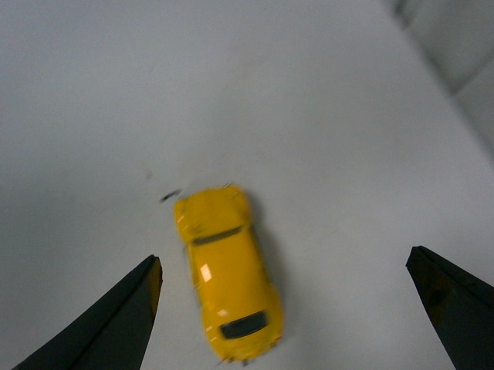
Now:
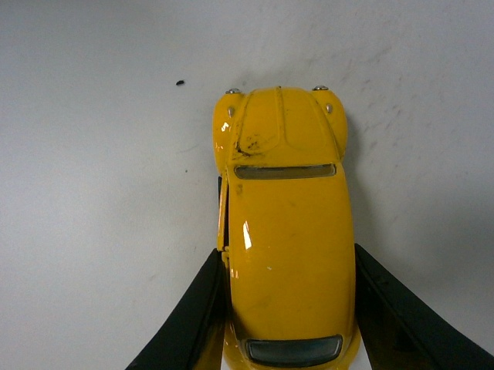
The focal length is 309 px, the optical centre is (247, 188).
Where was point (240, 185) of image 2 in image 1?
moved
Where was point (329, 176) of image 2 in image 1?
moved
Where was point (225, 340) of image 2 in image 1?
moved
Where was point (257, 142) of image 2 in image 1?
moved
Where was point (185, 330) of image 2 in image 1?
on the gripper
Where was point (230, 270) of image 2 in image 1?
moved
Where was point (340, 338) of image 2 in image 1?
moved
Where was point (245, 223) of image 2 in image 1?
moved
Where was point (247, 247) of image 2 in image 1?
moved
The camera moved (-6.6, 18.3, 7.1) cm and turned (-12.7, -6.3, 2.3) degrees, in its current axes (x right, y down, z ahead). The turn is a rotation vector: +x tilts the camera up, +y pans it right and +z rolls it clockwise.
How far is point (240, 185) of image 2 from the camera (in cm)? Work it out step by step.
In image 1: it moved, so can't triangulate
Depth ≈ 8.5 cm
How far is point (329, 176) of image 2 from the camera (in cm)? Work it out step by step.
In image 1: it moved, so can't triangulate
Depth ≈ 8.8 cm
